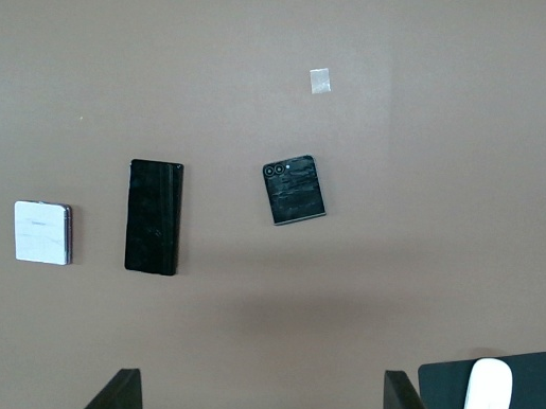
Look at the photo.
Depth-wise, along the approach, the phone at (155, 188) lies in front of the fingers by 40 cm.
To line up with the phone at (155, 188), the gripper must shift left.
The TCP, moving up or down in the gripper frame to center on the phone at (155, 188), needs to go 8 cm up.
